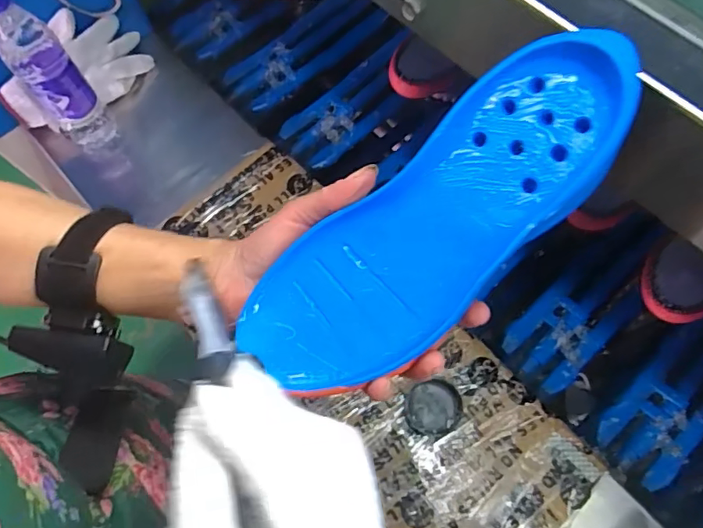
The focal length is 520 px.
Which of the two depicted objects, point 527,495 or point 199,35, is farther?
point 199,35

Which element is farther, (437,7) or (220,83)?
(220,83)

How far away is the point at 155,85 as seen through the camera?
77.7 cm

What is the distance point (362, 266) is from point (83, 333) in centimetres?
18.3

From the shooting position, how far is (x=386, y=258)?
0.936 feet

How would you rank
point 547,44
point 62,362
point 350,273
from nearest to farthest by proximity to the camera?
1. point 547,44
2. point 350,273
3. point 62,362

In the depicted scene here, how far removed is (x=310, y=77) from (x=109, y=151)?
311 mm

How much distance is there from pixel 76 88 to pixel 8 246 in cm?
39.7

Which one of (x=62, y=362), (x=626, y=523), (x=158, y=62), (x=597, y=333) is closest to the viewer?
(x=62, y=362)

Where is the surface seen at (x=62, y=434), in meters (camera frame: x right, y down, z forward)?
(-0.189, 0.112, 0.340)

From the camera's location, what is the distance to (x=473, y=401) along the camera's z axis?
56.8 centimetres

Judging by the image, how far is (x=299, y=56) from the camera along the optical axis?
2.607ft

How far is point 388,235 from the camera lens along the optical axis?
0.283 metres

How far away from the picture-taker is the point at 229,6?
82.7cm

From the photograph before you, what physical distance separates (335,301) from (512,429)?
35.7cm

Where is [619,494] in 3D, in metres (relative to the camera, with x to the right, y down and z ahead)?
(0.273, 0.234, 0.527)

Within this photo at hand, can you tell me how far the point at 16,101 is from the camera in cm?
67.7

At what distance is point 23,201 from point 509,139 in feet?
0.961

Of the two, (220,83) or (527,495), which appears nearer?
(527,495)

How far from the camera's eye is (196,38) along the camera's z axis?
82.0 cm

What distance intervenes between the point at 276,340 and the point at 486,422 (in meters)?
0.352

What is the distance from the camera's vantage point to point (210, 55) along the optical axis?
0.816 m

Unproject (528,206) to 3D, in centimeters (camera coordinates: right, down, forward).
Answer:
(8.9, -2.9, 26.0)
